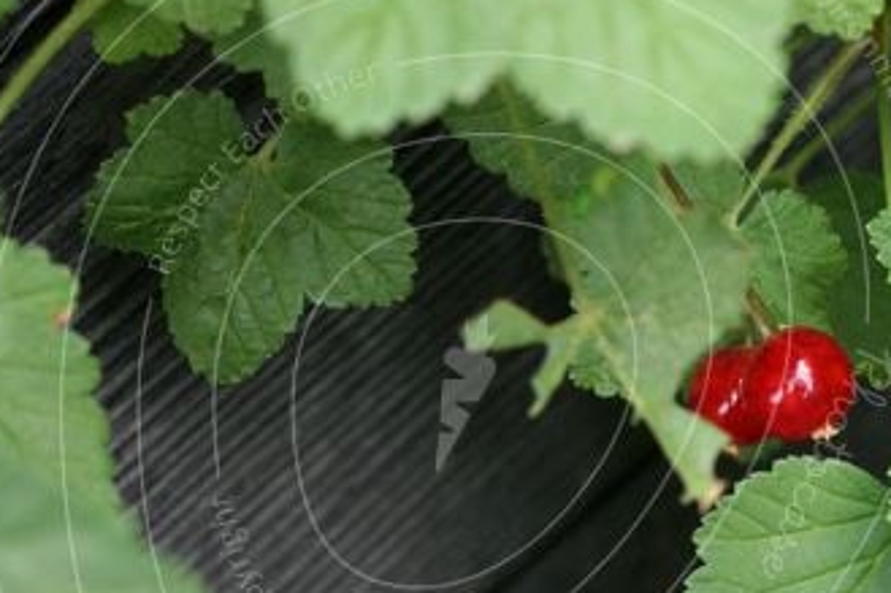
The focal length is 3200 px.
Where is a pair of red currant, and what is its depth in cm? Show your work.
Pixel: (775, 388)
Endpoints: (691, 399), (854, 377)
Size in pixels = √((854 - 691)² + (399 - 377)²) = 164 px
True size ≈ 1.5 cm
Depth = focal length × true size / size in pixels = 3200 × 1.5 / 164 = 29.3 cm
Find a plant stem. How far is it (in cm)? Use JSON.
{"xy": [889, 150], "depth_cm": 31.2}
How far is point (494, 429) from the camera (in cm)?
35.7
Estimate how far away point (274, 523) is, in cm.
34.3
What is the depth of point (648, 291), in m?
0.29
